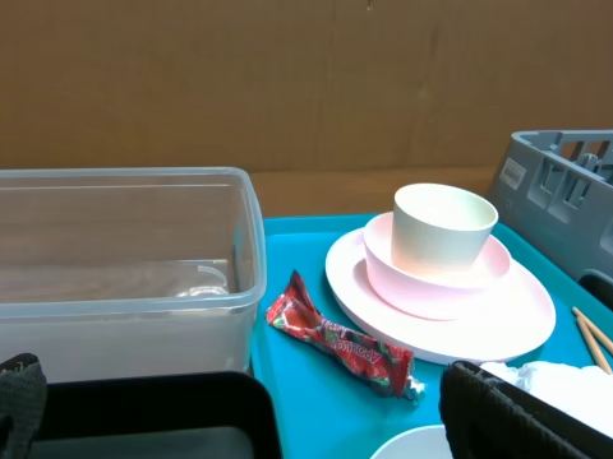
[request] With x increasing rightward, is the step dx from the dish rack at column 571, row 186 to the image centre positive?
[reply] no
[request] In the camera image, with column numbers increasing leftward, does the red wrapper at column 376, row 361 have a smaller or larger column number than the gripper?
[reply] smaller
[request] Which side of the photo is the white napkin at column 605, row 399 not on, right or left?
[reply] left
